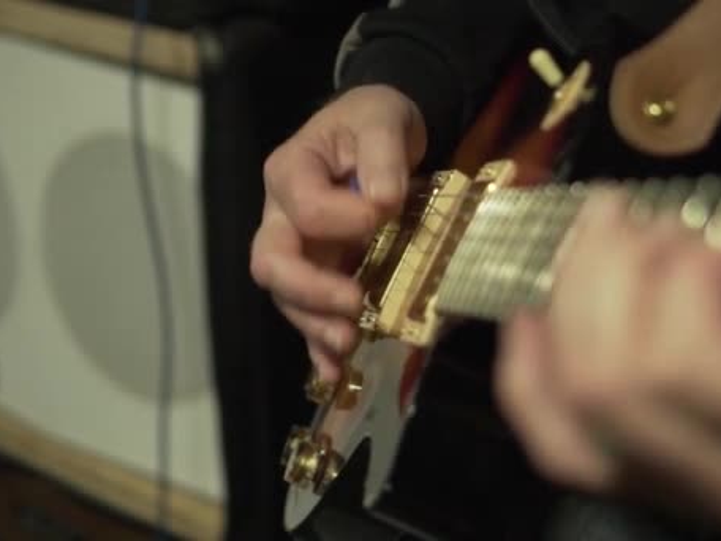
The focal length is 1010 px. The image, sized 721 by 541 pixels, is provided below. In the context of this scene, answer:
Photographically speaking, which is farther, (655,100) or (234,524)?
(234,524)

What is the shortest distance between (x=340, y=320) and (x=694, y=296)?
0.90 ft

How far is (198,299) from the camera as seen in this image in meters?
0.95

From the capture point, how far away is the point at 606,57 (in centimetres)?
56

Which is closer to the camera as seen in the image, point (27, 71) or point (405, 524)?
point (405, 524)

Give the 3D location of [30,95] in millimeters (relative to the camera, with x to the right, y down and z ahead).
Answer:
(-308, -163, 951)

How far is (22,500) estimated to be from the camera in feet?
3.75

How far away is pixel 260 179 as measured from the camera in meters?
0.82

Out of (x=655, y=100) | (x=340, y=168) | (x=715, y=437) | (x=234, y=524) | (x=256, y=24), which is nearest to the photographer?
(x=715, y=437)

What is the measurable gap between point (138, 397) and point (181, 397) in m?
0.05

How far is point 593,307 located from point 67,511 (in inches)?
36.9

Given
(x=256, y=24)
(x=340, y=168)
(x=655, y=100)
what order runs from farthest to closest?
1. (x=256, y=24)
2. (x=340, y=168)
3. (x=655, y=100)

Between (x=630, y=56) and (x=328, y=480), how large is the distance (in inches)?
10.9

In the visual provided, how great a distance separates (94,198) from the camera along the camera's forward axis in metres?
0.95

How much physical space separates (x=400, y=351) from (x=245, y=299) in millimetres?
352

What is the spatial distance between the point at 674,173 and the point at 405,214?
146mm

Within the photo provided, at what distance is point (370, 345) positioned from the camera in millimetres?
558

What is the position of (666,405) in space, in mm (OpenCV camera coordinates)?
(84, 37, 276)

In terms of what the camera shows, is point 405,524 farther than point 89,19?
No

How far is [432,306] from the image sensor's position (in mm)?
506

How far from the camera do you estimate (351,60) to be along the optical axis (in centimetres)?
68

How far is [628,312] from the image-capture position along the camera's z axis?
0.29 m

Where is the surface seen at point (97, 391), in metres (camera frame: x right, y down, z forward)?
(-0.27, 0.12, 1.04)
